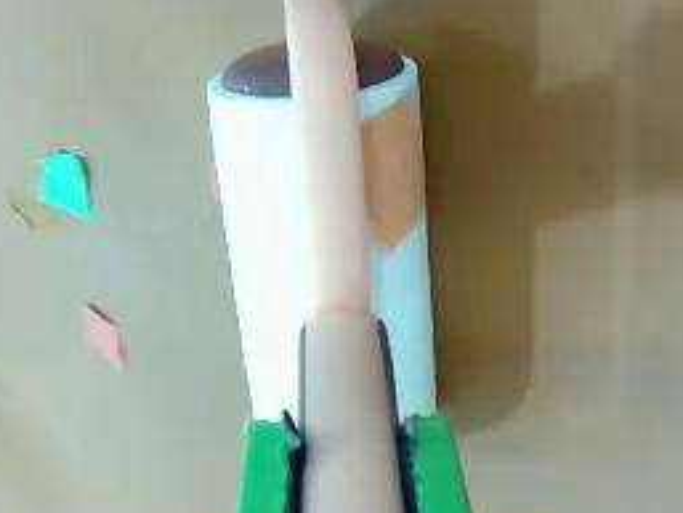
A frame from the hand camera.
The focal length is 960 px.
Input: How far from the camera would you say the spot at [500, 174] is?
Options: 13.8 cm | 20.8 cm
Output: 20.8 cm
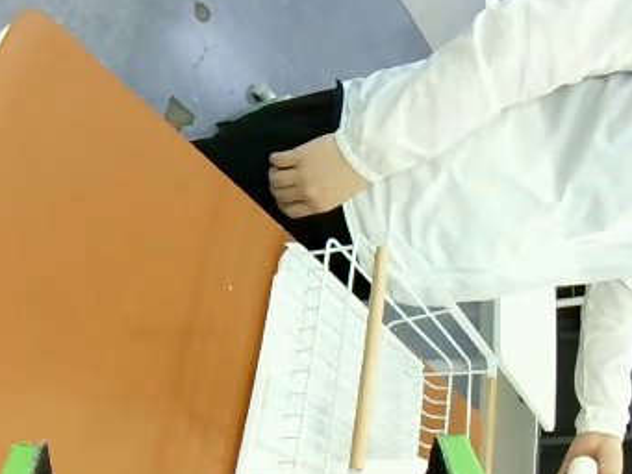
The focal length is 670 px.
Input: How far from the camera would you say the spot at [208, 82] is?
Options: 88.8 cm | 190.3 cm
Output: 190.3 cm
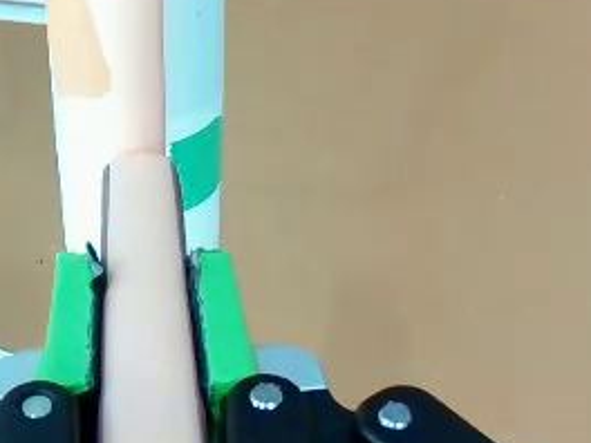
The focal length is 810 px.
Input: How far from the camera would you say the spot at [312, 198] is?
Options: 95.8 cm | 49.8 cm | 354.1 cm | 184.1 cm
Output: 49.8 cm
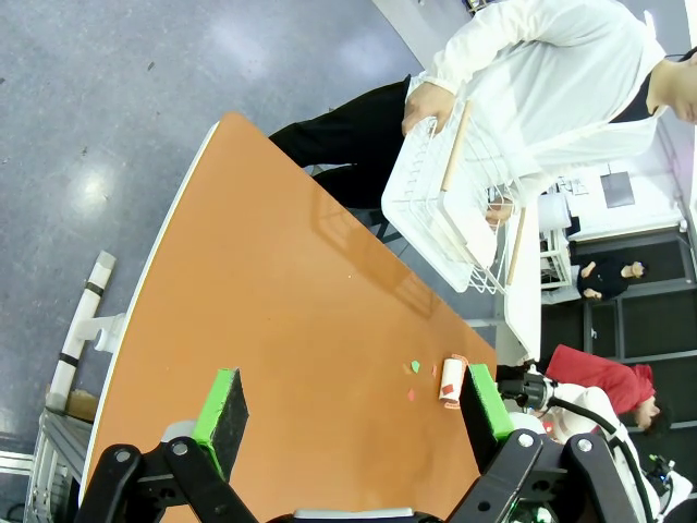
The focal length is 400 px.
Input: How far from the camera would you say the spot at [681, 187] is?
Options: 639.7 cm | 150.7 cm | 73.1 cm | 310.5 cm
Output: 310.5 cm
